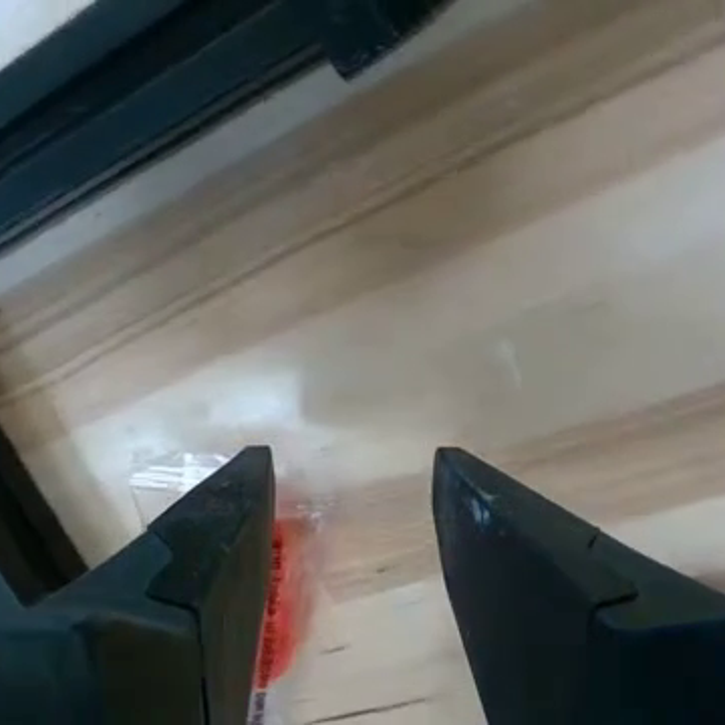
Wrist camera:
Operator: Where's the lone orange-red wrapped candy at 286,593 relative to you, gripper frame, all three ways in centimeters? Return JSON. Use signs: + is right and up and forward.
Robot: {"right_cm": -1.3, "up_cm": -3.7, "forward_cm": 1.8}
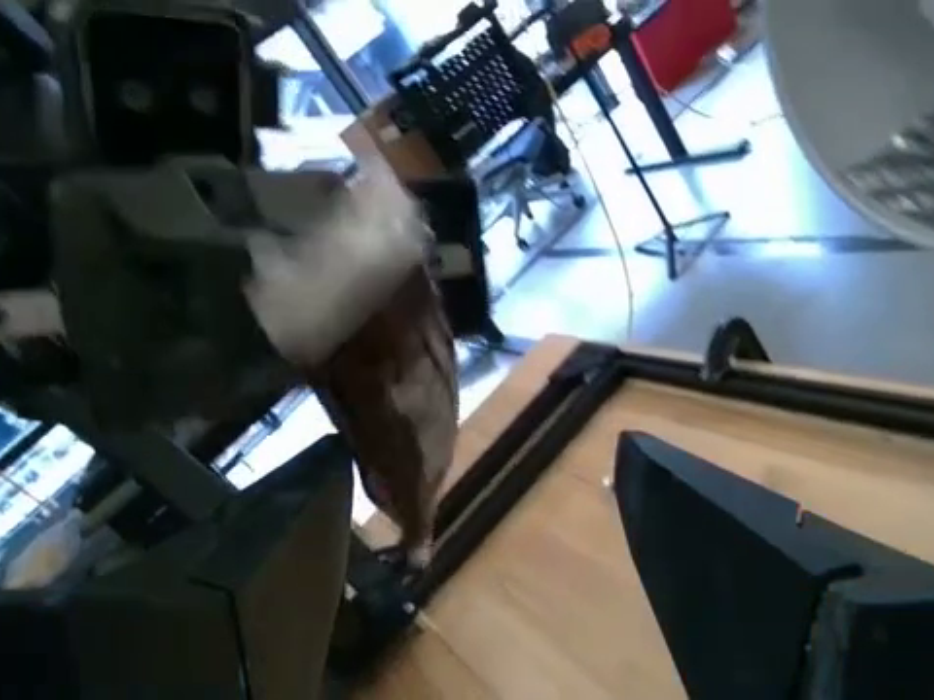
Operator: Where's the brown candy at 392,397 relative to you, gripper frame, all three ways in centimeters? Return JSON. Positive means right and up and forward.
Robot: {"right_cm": -1.8, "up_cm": 0.9, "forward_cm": 0.5}
